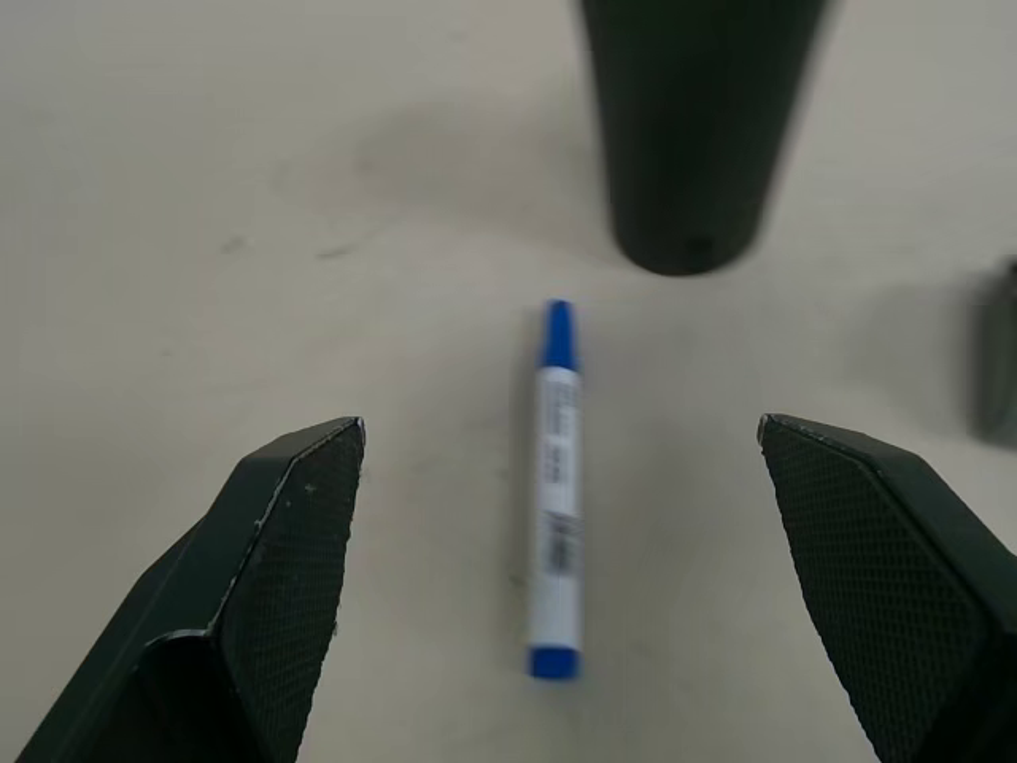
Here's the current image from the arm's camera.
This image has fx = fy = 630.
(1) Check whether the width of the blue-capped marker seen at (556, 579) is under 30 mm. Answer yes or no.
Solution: Yes
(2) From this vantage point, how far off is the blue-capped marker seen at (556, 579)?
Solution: Close to 172 mm.
